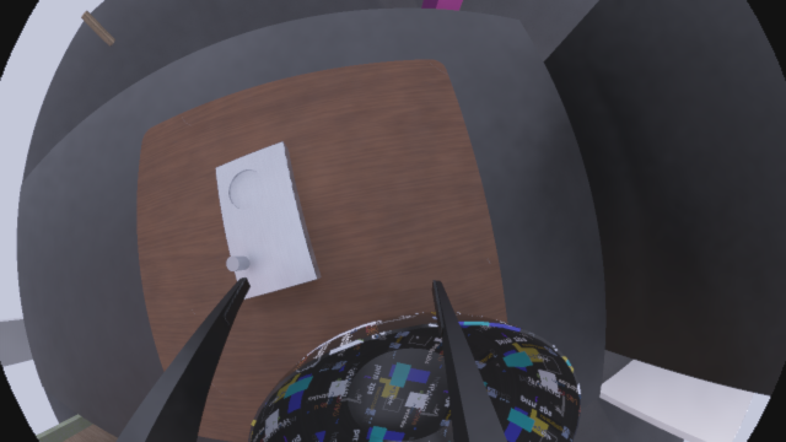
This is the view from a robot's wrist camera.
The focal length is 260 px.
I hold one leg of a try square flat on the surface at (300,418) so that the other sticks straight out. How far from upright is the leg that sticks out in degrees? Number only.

58

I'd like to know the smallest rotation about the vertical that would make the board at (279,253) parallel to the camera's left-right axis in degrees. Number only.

72

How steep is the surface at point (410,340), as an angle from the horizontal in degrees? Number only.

43

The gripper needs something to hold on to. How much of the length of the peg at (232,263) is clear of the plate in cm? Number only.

2.1

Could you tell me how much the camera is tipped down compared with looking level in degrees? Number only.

81

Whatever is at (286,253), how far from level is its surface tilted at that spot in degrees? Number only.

0

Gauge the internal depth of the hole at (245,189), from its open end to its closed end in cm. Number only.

0.3

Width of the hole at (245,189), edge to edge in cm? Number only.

3.7

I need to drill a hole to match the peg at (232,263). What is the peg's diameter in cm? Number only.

1.2

